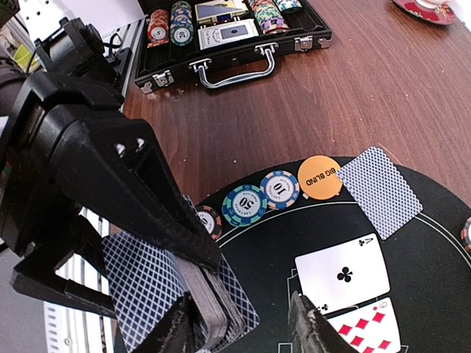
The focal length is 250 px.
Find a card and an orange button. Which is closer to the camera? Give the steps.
Card: at (342, 276), depth ≈ 20.9 cm
Orange button: at (319, 182), depth ≈ 24.7 cm
Compare the depths: 20.9 < 24.7
Closer to the camera: card
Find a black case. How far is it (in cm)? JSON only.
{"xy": [167, 64], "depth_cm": 32.1}
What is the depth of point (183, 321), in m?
0.077
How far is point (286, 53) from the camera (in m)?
0.327
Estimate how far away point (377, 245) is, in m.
0.213
